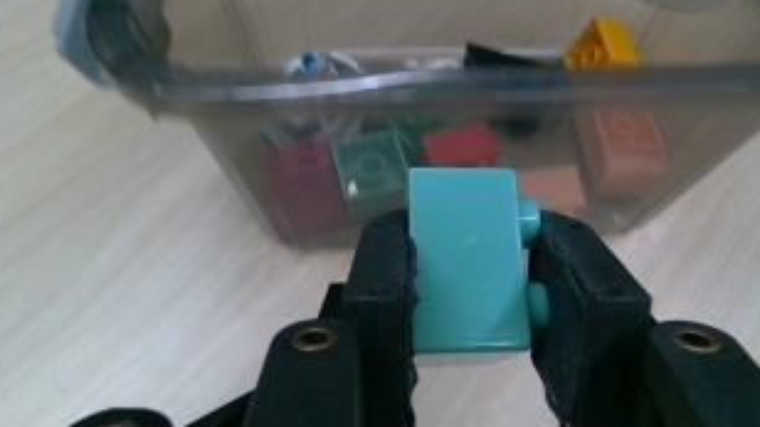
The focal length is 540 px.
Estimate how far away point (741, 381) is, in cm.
6.3
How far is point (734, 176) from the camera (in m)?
0.29
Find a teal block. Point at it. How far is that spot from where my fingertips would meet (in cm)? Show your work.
Where the fingertips would meet: at (472, 265), depth ~ 11.4 cm
Teal block: at (366, 156), depth ~ 18.1 cm
Ahead = object depth - fingertip depth = 18.1 - 11.4 = 6.7 cm
Right of the fingertips ~ -3.0 cm
Down from the fingertips ~ -3.2 cm
Distance = sqrt(ahead**2 + right**2 + down**2) = sqrt(6.7**2 + (-3.0)**2 + (-3.2)**2) = 8.0 cm
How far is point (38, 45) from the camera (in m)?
0.31
